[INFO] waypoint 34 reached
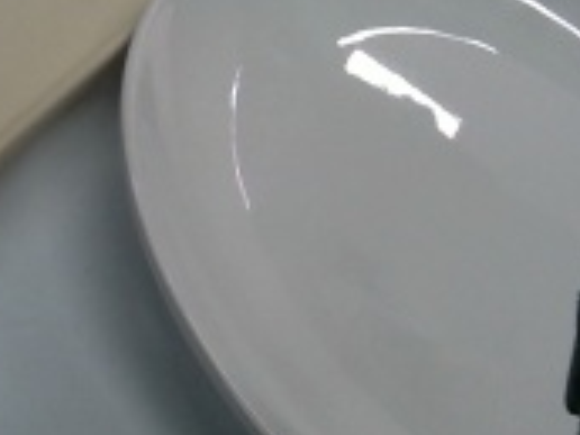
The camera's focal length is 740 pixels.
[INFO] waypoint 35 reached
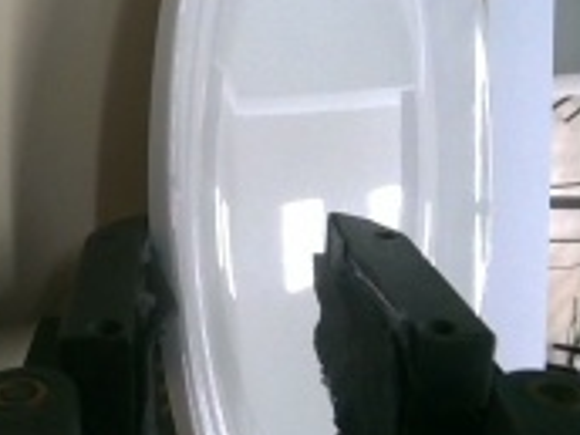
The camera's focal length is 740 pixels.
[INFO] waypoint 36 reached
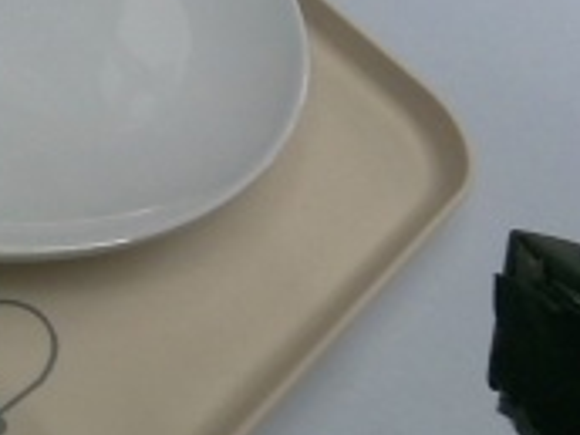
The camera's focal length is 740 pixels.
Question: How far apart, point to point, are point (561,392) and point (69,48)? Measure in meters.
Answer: 0.180

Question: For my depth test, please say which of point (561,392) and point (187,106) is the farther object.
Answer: point (187,106)

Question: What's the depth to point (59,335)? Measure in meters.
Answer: 0.167

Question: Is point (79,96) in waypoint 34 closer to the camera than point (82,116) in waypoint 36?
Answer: yes

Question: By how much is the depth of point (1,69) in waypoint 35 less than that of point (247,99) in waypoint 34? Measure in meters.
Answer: 0.086

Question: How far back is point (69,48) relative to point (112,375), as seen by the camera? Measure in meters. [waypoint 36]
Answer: 0.054

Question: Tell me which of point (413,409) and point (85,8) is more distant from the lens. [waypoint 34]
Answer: point (85,8)

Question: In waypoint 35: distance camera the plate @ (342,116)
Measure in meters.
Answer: 0.207

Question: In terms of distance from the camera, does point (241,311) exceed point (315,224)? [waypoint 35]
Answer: no

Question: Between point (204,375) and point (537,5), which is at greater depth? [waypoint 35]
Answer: point (537,5)

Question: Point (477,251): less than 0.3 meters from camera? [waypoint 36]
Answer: yes

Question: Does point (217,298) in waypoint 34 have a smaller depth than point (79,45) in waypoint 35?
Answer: no

